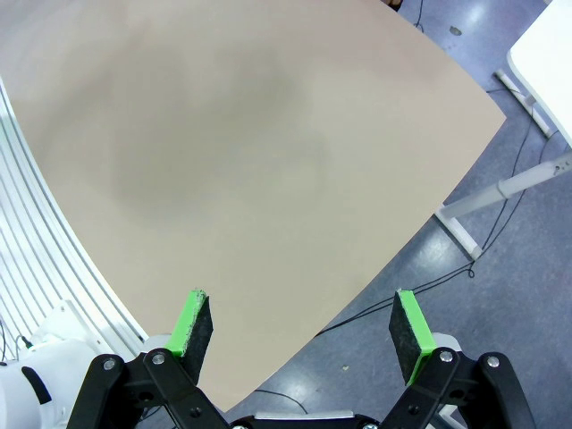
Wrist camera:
**Where along the depth axis is pixel (306, 179), counting from the camera? Answer in a sentence.**
Along the camera's viewing axis, pixel (306, 179) is 393 millimeters out.

**Is distance camera to pixel (160, 330) smaller than 240 millimeters? Reply YES or NO.**
NO.

**Which has more distance from the camera: pixel (389, 49) or pixel (72, 253)? Answer in a sentence.**
Measured from the camera, the farther of pixel (72, 253) and pixel (389, 49) is pixel (72, 253).

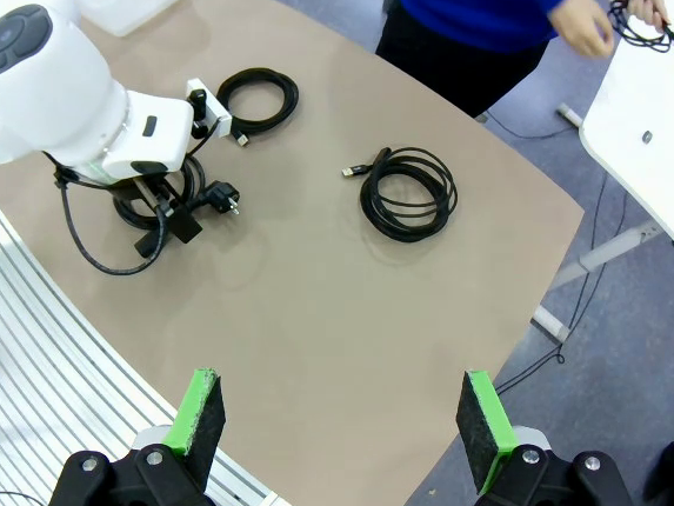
**Where along the depth axis is pixel (554, 408), counting from the camera? Answer in a sentence.**
Along the camera's viewing axis, pixel (554, 408) is 1364 millimeters out.

**Is distance camera to pixel (19, 25) smaller than 90 millimeters? Reply YES or NO.**
NO.

**Which has more distance from the camera: pixel (220, 118) or pixel (179, 252)? Answer in a sentence.**
Measured from the camera, the farther of pixel (179, 252) and pixel (220, 118) is pixel (179, 252).

